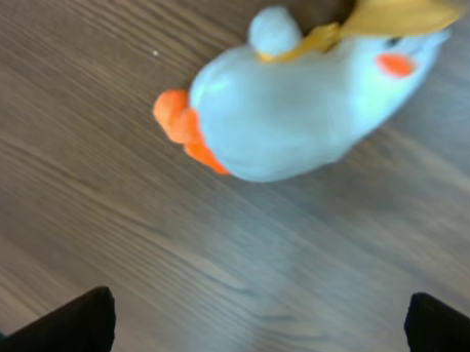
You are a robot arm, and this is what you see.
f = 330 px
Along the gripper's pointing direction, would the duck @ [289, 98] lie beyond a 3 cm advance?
Yes.
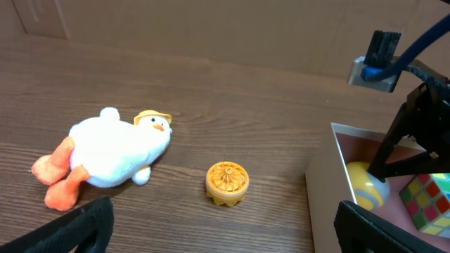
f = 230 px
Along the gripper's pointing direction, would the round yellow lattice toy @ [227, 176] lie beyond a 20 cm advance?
No.
